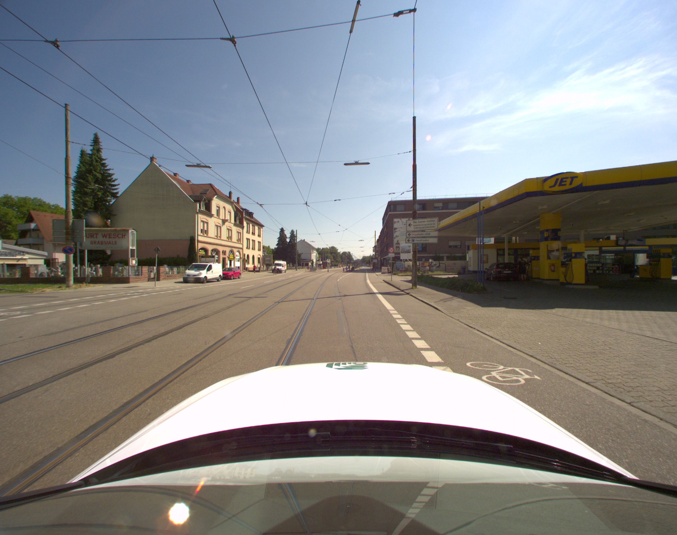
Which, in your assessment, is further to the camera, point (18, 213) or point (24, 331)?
point (18, 213)

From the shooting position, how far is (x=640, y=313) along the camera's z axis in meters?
7.31

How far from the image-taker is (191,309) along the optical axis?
8897 millimetres

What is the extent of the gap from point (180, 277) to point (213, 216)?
52.5 feet

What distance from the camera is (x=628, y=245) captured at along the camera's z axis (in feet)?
84.3

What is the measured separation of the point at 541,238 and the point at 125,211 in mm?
48569

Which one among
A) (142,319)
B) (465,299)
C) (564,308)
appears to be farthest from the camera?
(465,299)

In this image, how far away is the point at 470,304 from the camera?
9826 mm

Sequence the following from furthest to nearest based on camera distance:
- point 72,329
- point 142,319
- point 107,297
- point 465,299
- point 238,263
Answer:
point 238,263 > point 107,297 > point 465,299 > point 142,319 > point 72,329

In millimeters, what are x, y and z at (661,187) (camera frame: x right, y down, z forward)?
(14781, -3578, 11749)

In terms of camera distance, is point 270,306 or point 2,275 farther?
point 2,275

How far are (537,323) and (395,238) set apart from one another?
57.5 m

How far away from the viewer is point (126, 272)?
24.7 meters

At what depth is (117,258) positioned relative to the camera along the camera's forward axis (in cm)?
3591

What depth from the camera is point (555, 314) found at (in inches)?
294

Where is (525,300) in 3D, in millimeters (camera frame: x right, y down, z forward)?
(7554, 1383, 10477)

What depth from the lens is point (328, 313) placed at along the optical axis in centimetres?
813

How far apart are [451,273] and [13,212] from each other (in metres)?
120

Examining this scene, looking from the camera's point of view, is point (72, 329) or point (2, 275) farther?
point (2, 275)

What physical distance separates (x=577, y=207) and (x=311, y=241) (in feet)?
214

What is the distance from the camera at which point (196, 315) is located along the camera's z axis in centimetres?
773

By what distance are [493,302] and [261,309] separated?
885 centimetres

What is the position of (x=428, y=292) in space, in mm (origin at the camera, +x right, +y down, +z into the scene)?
(4732, 1433, 14005)
